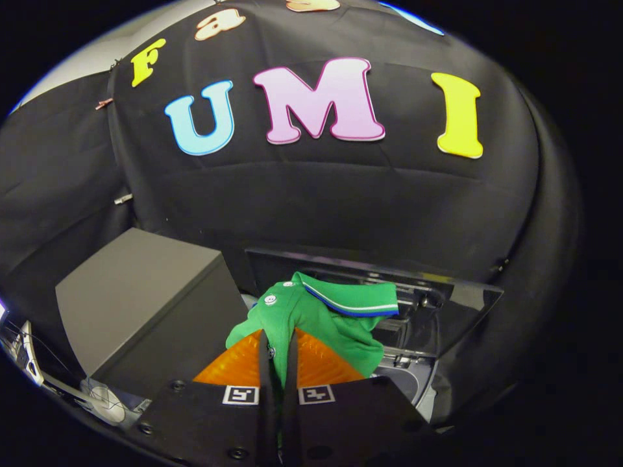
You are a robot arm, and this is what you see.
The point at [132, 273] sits 253 millimeters from the camera.
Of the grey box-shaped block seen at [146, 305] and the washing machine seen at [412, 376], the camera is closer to the grey box-shaped block.
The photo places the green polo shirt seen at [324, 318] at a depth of 142 millimeters.
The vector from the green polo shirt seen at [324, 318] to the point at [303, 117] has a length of 603 millimeters.
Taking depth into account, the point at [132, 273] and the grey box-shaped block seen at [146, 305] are 103 millimeters apart.
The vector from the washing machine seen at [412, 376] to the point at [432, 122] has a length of 677 millimeters.
